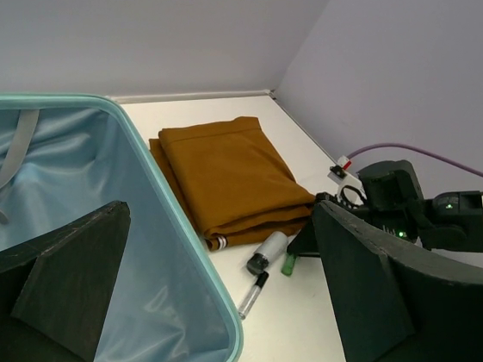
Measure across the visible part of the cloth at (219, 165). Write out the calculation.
True span ≈ 24.9 cm
Endpoints: (192, 127), (269, 234)
Span in pixels = √((269 - 192)² + (234 - 127)²) = 132 px
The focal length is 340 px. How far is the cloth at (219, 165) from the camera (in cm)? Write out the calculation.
Distance = focal length × true span / span in pixels = 340 × 24.9 / 132 = 64.1 cm
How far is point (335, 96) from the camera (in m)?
0.94
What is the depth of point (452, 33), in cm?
71.5
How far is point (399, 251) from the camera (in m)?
0.08
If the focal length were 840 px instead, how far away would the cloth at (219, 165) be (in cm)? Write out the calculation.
Distance = focal length × true span / span in pixels = 840 × 24.9 / 132 = 158.5 cm
